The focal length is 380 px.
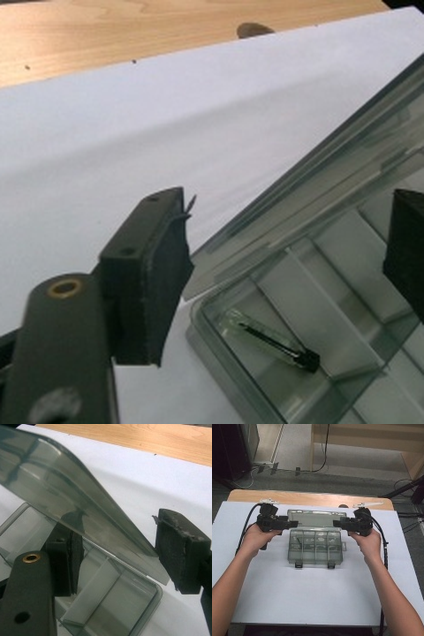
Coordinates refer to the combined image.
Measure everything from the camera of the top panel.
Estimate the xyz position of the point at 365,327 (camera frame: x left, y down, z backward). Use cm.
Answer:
(-8.5, 6.4, -20.5)

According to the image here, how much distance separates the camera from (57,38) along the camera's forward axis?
295 millimetres

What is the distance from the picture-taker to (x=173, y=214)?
3.85 inches

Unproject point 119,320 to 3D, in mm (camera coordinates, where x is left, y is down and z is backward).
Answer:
(18, 21, -77)

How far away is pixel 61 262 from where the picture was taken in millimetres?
186

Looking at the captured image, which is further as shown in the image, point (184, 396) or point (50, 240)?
point (50, 240)

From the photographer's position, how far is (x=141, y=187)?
0.717ft

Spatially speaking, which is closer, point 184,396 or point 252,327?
point 184,396

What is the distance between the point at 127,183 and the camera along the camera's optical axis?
21.8 centimetres

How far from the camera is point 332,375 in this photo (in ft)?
0.589

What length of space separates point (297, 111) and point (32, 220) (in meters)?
0.197

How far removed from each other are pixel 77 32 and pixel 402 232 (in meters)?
0.295

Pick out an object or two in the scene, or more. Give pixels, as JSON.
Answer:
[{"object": "lid", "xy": [406, 133]}]

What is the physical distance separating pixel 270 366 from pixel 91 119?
0.172 metres

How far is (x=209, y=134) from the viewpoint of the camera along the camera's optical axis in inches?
9.96

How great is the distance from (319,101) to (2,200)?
23.2 cm

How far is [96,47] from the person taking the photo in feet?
0.988
